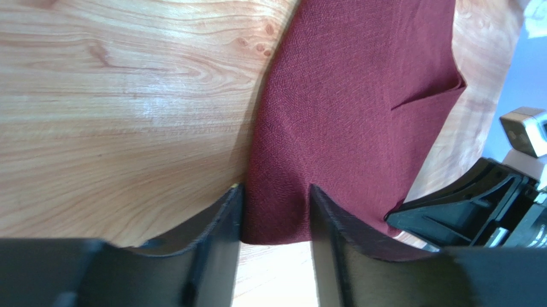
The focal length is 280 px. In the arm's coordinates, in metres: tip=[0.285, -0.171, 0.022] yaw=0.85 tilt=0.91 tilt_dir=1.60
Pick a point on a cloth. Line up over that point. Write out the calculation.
Cloth: pixel (365, 85)
Going straight down, the gripper lands at: (265, 186)
Error right in the picture ≈ 0.100 m
Error up in the picture ≈ 0.051 m
Picture right, in the arm's axes = (cos(yaw), sin(yaw)) = (cos(0.85), sin(0.85)) = (0.660, 0.751)
Picture up, in the arm's axes = (-sin(yaw), cos(yaw)) = (-0.751, 0.660)
Move = error right × picture right + error up × picture up = 0.100 × (0.660, 0.751) + 0.051 × (-0.751, 0.660) = (0.028, 0.109) m
Goal = tip + move = (0.285, -0.171) + (0.028, 0.109) = (0.313, -0.062) m
Distance to move = √(0.028² + 0.109²) = 0.113 m
Already lined up (within 0.02 m)? 0.113 ≥ 0.02, so no
